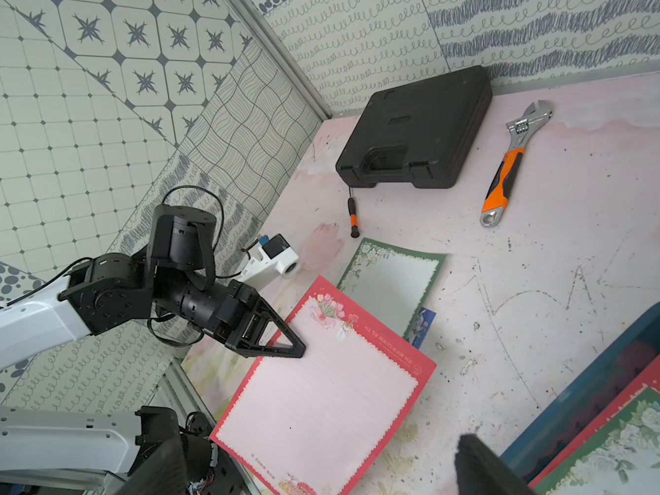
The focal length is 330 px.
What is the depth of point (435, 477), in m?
0.359
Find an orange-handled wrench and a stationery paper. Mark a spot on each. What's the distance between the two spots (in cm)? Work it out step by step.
Orange-handled wrench: pixel (521, 127), depth ≈ 47.9 cm
Stationery paper: pixel (317, 411), depth ≈ 37.8 cm
Difference across the image ≈ 45.1 cm
Depth difference = 47.9 − 37.8 = 10.1 cm
Distance = √(difference across the image² + depth difference²) = √(45.1² + 10.1²) = 46.2 cm
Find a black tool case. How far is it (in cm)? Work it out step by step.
Pixel: (419, 121)
Edges: (338, 159), (481, 121)
Size in pixels = √((481 − 338)² + (159 − 121)²) = 148 px
Physical size ≈ 24.8 cm
Depth = focal length × physical size ÷ size in pixels = 330 × 24.8 ÷ 148 = 55.3 cm
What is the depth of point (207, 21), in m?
0.716
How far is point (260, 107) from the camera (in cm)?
82.9
